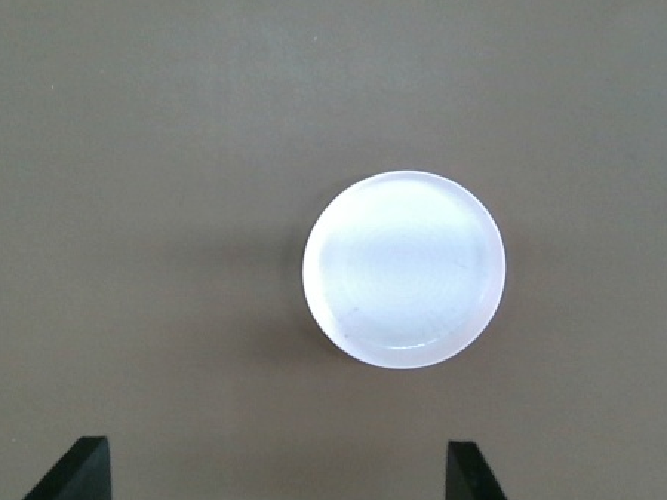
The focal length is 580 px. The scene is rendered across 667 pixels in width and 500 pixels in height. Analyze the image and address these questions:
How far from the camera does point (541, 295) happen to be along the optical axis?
0.552 meters

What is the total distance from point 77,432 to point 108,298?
0.144m

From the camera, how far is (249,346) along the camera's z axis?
556mm

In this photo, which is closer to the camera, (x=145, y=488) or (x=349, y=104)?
(x=349, y=104)

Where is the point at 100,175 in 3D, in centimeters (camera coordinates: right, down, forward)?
(-21.7, -6.9, 52.6)

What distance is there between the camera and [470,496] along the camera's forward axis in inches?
4.85

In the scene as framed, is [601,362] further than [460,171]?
Yes

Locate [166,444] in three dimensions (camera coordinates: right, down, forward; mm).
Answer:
(-168, 195, 572)

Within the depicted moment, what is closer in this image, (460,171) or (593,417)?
(460,171)

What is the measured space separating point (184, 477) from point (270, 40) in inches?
17.06

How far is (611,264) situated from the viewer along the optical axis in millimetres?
548

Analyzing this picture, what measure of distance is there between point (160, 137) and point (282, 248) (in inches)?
5.95

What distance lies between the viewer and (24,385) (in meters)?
0.560

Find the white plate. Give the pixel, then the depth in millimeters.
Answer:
[402,267], 542 millimeters

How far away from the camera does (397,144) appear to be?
525 mm

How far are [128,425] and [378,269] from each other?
0.965 feet

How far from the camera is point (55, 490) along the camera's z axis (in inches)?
4.75

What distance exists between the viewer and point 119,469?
0.576 meters
